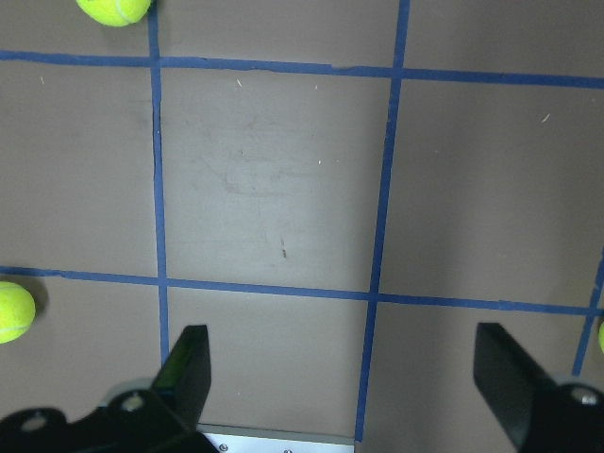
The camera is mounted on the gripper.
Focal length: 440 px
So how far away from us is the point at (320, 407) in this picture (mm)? Around 535 mm.
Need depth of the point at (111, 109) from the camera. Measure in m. About 0.453 m.
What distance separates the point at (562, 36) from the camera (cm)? 41.2 cm from the camera.
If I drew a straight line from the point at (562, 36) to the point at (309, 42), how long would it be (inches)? Roughly 9.4 in in a straight line.
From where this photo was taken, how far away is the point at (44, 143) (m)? The depth is 0.465 m.
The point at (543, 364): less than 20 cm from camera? no
